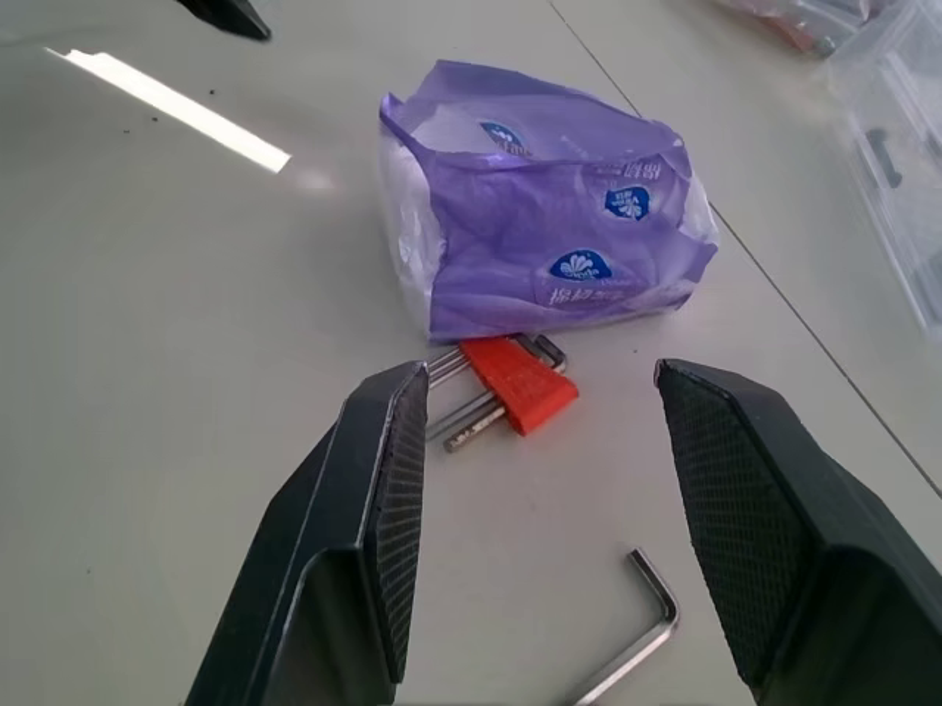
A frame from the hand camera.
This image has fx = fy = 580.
Determine the physical width of the purple bag.
a. 27.2 cm
b. 13.3 cm
c. 3.2 cm
d. 6.5 cm
Answer: b
The hex key holder at 639,650 — depth?
a. 27.5 cm
b. 17.8 cm
c. 42.7 cm
d. 66.1 cm
Answer: b
